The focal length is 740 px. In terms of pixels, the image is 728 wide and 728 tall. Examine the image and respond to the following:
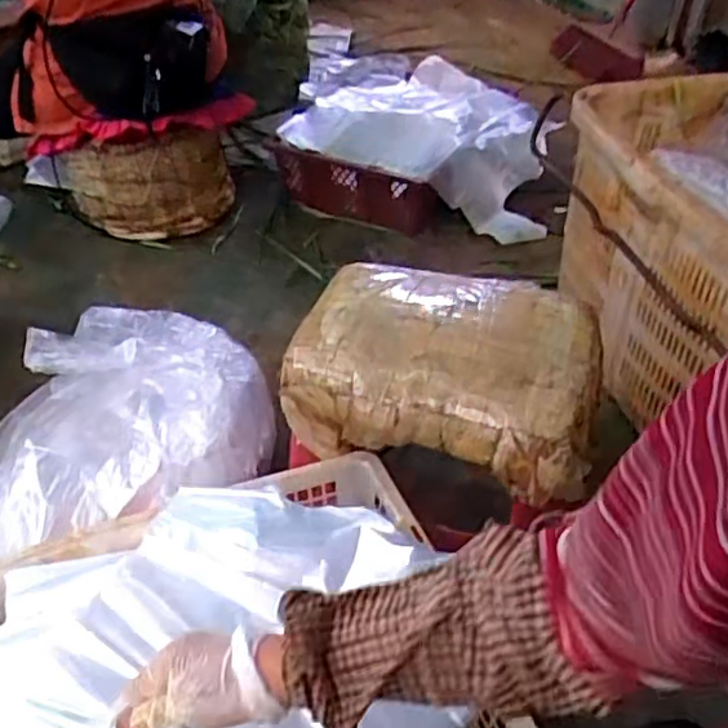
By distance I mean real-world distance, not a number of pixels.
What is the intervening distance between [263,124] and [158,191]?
47.7 centimetres

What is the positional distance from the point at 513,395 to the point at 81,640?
434mm

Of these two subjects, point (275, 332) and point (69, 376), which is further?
point (275, 332)

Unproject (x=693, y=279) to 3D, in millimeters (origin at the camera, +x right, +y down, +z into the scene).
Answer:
(356, -91, 806)

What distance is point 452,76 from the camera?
63.70 inches

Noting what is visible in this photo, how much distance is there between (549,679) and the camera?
40.0 centimetres

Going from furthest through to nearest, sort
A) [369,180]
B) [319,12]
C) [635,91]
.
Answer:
1. [319,12]
2. [369,180]
3. [635,91]

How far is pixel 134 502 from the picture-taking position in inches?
29.69

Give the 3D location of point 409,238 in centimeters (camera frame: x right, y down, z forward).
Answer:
(8.6, -23.8, 139.9)

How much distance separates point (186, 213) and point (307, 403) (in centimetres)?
82.9

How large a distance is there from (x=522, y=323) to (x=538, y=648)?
43.3 centimetres

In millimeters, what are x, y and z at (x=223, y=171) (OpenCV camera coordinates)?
(-290, -399, 1521)

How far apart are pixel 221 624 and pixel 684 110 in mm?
905

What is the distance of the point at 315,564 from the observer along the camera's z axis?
66.5 cm

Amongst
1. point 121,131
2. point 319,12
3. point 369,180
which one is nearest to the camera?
point 121,131

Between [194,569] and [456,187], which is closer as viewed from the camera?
[194,569]

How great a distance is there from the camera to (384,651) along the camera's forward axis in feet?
1.41

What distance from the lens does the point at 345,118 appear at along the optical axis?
59.43 inches

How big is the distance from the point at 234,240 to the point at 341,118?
335mm

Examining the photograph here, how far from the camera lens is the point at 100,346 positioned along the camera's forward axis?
855 millimetres

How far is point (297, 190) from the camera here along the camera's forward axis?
1.49 meters

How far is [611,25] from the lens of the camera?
2.06 meters

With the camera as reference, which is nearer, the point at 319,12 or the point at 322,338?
the point at 322,338
